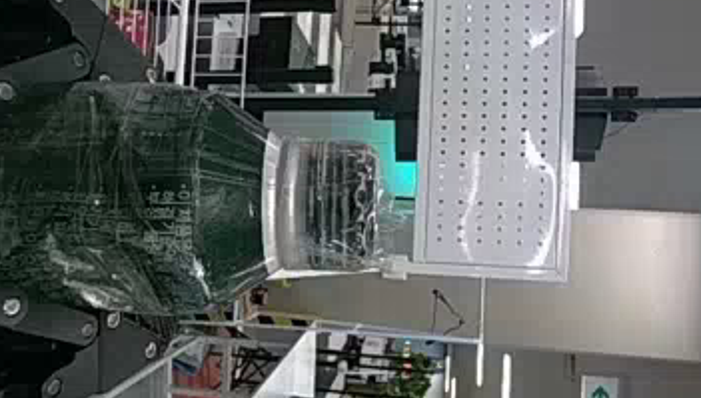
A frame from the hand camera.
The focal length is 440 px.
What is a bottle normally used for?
Holding liquids
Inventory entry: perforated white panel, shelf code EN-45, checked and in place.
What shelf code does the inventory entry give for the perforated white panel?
The shelf code given for the panel is EN-45.
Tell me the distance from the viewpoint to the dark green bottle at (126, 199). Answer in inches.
3.9 in.
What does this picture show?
A sideways view of a cluttered indoor space, with a dark green bottle with a clear cap held between black gripper parts and a white perforated panel beyond it.
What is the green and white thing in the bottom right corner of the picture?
A sign with an arrow
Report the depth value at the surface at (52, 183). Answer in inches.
4.0 in.
